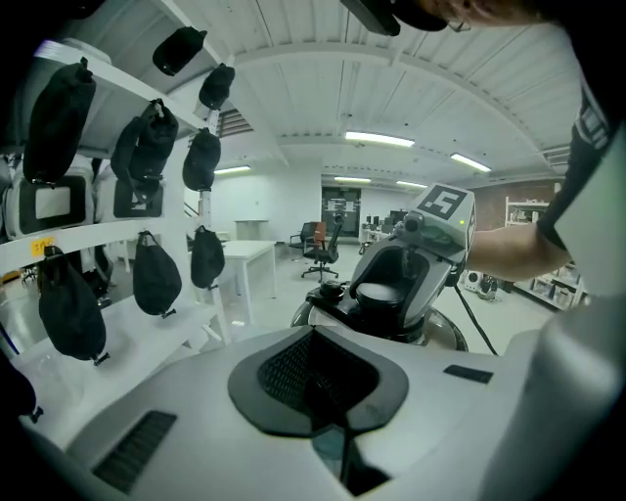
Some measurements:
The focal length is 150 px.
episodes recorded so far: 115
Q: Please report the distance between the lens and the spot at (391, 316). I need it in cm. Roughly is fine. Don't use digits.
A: fourteen centimetres
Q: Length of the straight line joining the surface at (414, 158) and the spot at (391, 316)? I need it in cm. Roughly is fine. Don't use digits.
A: four hundred fifty-one centimetres
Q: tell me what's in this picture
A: a fisheye view of a bright white workspace with black pouches hanging from a white rack on the left, desks and office chairs further back, and someone's arm on the right by a grey handheld device with a black and white marker on it.
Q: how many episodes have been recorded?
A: 115 episodes
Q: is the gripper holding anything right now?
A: no, there's nothing held in the gripper.
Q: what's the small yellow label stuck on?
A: the yellow label is on the white rack, just above one of the hanging black pouches.
